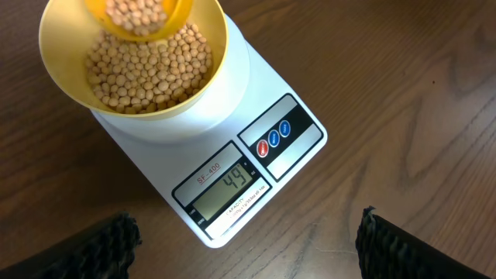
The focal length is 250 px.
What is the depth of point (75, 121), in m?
0.23
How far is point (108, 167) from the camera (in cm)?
21.9
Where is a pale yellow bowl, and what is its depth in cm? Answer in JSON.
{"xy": [70, 27], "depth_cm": 16.8}
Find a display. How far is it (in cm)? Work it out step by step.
Location: (235, 180)
Edge pixels: (199, 212), (245, 170)
Size in the image = √((245 - 199)² + (212 - 170)²) = 62 px
Actual size ≈ 5.2 cm
Depth = focal length × actual size / size in the image = 250 × 5.2 / 62 = 21.0 cm
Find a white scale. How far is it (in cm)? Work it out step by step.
Location: (219, 155)
Edge pixels: (152, 183), (278, 76)
Size in the image = √((278 - 152)² + (183 - 76)²) = 165 px
Actual size ≈ 15.0 cm
Depth = focal length × actual size / size in the image = 250 × 15.0 / 165 = 22.7 cm
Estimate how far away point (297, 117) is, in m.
0.24
